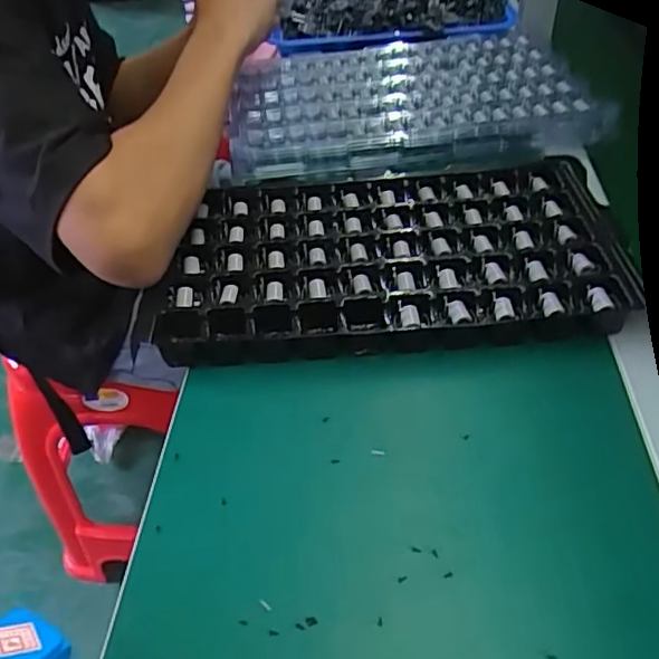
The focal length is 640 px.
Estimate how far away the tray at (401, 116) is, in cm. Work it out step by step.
Edges: (229, 129), (618, 106)
Actual span: about 41.2 cm
Apparent span = sqrt((618 - 229)^2 + (129 - 106)^2) = 390 px
Depth = focal length * actual span / apparent span = 640 * 41.2 / 390 = 67.6 cm
